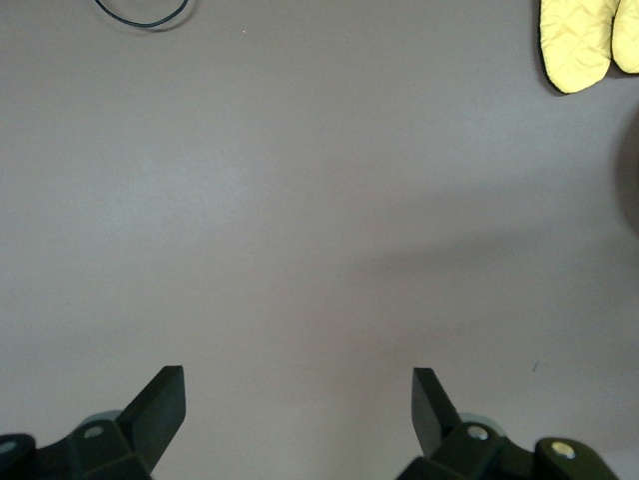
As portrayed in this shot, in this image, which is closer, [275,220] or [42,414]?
[275,220]

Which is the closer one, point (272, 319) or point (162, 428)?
point (162, 428)

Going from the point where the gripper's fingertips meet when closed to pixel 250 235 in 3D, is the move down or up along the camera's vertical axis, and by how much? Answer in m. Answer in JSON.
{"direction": "up", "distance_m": 0.076}

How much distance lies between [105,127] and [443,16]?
1.690 feet

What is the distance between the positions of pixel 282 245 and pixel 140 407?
47.0 centimetres

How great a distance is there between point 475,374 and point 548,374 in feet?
0.396

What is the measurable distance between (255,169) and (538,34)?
45.4 cm

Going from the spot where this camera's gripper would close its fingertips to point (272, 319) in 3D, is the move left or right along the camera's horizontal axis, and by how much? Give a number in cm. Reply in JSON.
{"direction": "left", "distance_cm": 6.9}

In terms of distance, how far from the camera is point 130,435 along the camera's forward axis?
0.376 feet

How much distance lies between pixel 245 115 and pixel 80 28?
259 mm

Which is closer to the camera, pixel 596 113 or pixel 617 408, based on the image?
pixel 596 113

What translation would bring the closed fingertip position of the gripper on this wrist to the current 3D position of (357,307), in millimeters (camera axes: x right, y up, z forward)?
(65, -36, 440)

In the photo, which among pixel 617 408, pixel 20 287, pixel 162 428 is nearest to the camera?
pixel 162 428

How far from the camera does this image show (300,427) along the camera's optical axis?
63.1 centimetres

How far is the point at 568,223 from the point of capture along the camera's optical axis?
0.593 metres

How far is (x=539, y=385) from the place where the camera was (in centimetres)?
62.8

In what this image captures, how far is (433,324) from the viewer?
61.1 cm

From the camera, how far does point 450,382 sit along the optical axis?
0.625 m

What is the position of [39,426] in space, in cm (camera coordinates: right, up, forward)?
(-46.0, -29.6, 62.4)

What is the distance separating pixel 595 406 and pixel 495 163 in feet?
1.436

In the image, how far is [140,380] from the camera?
2.021 ft

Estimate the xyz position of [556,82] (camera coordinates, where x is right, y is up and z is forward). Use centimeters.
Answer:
(33.5, 23.2, 55.0)

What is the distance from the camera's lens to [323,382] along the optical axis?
2.037 ft

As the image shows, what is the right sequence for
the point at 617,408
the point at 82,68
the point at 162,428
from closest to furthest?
the point at 162,428 → the point at 82,68 → the point at 617,408

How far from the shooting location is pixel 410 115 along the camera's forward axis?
1.859ft

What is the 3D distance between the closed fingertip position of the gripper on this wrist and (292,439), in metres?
0.538

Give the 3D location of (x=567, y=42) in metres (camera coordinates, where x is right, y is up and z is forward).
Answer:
(0.346, 0.285, 0.542)
